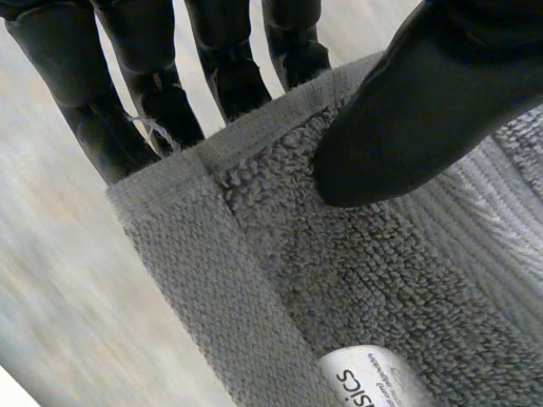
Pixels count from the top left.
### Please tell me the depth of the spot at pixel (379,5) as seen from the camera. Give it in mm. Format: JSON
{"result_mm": 593}

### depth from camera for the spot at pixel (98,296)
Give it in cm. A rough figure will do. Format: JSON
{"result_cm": 53}

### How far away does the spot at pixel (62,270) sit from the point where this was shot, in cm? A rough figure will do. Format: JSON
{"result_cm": 52}

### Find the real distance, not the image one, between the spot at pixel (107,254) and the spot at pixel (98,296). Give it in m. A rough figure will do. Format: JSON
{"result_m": 0.06}

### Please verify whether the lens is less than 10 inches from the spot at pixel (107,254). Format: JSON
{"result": false}

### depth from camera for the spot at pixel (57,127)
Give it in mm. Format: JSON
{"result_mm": 522}

